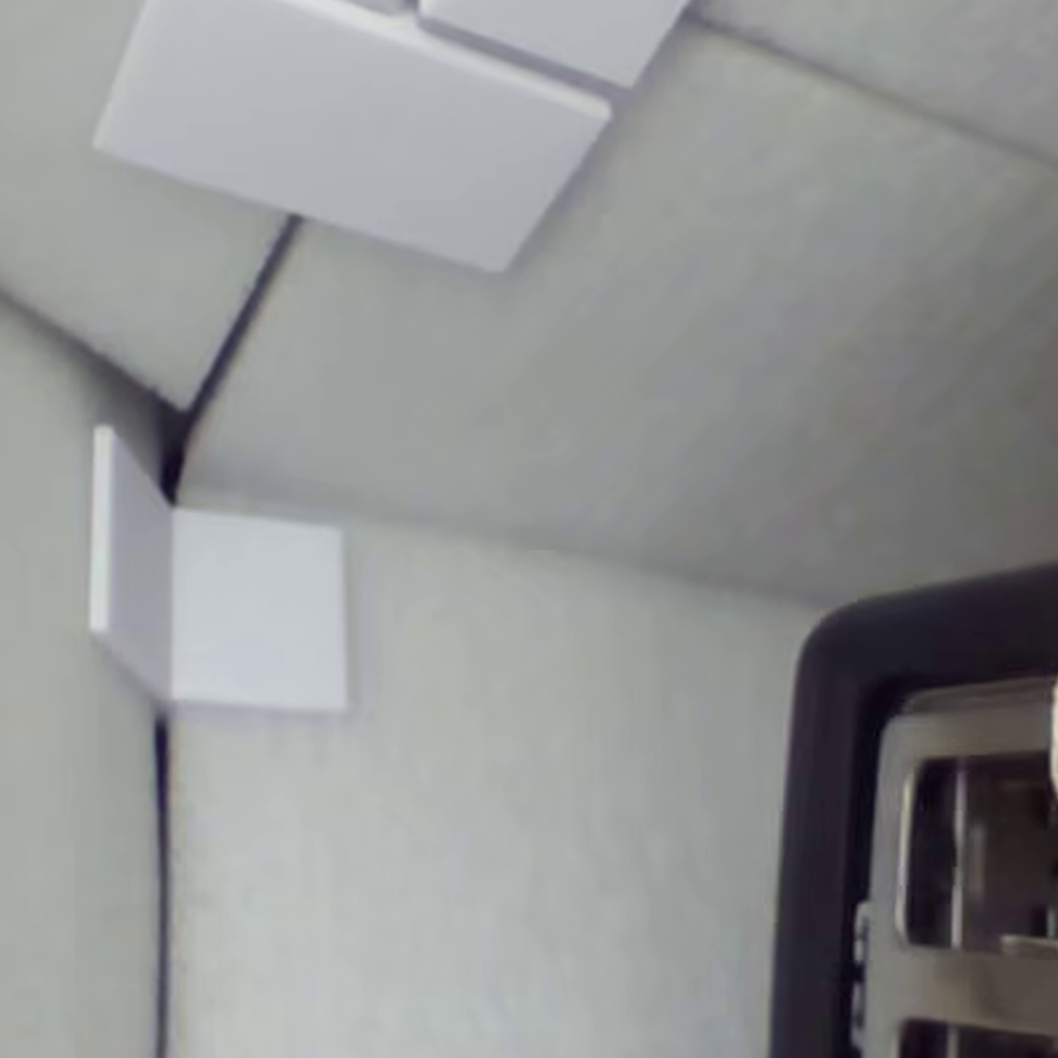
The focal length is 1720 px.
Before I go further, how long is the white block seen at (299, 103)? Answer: 12 centimeters
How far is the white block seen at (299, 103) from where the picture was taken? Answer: 45 centimeters
